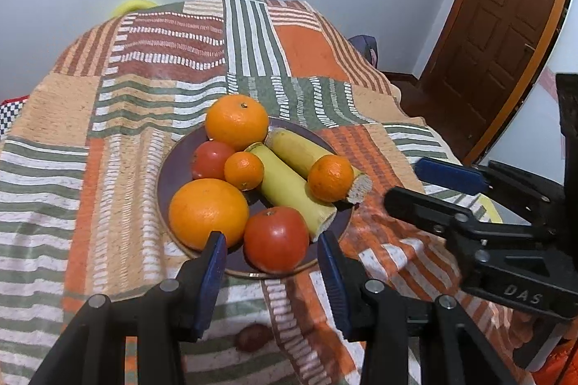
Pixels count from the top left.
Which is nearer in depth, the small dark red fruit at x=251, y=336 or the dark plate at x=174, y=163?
the small dark red fruit

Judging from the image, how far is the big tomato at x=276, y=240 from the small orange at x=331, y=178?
roughly 0.062 m

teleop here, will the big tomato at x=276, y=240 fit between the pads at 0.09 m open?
yes

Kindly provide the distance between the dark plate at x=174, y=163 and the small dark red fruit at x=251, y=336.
roughly 0.175 m

